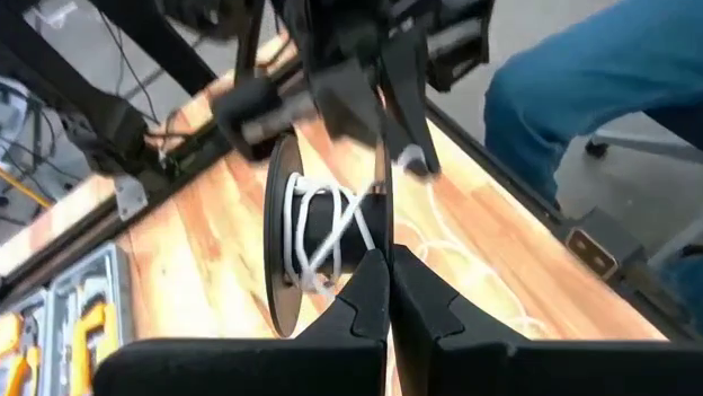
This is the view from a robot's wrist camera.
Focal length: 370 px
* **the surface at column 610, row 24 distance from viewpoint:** 0.485 m
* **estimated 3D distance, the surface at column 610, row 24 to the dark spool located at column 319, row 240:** 0.566 m
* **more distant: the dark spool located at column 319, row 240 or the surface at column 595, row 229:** The surface at column 595, row 229
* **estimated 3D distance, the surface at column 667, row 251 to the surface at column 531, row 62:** 0.641 m
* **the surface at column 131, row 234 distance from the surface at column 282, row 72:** 0.350 m
